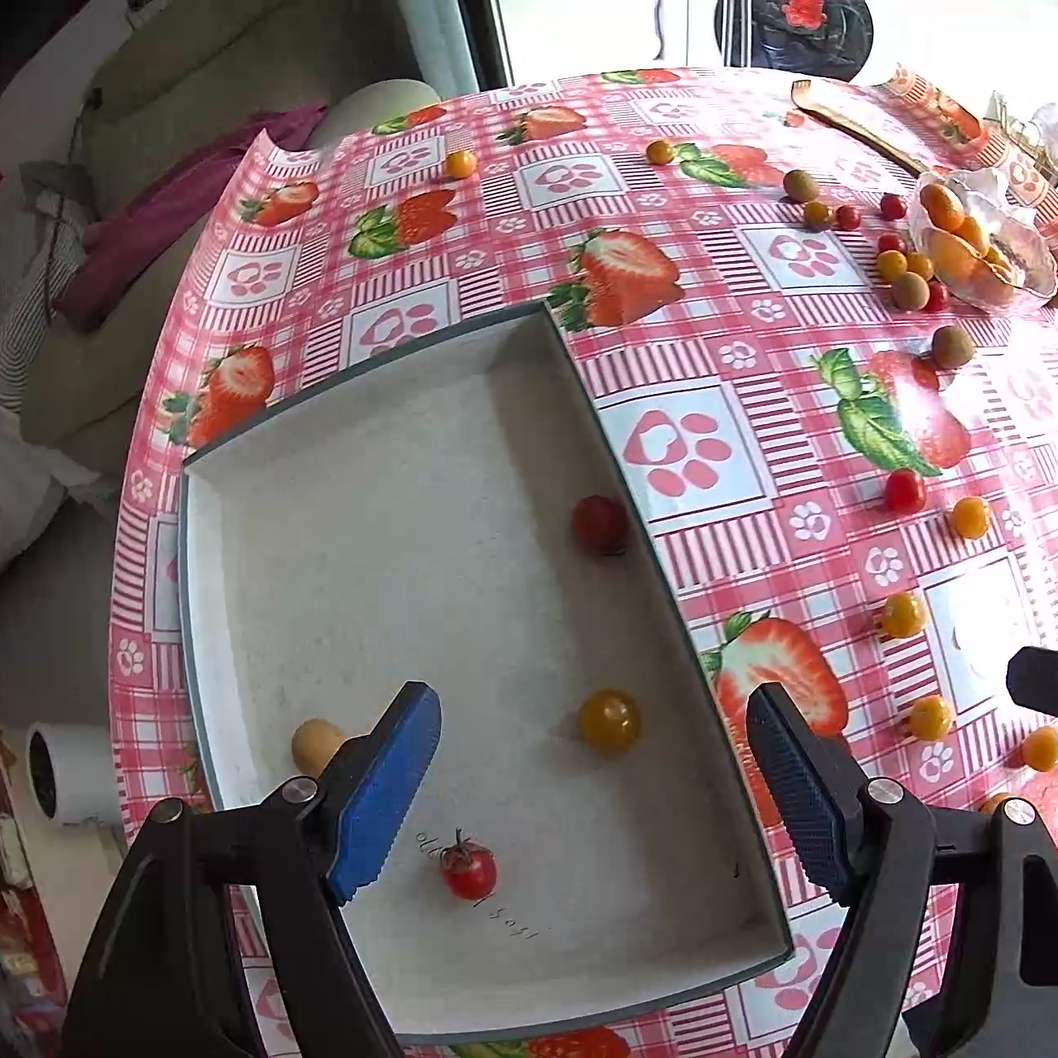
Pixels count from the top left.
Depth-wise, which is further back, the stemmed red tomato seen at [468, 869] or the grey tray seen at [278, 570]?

grey tray

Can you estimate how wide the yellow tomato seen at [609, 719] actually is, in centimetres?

2.3

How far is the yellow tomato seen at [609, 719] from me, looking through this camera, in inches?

6.7

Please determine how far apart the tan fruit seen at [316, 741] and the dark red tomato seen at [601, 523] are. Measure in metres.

0.144

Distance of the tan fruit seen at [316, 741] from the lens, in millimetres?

168

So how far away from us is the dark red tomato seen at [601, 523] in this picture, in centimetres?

19.4

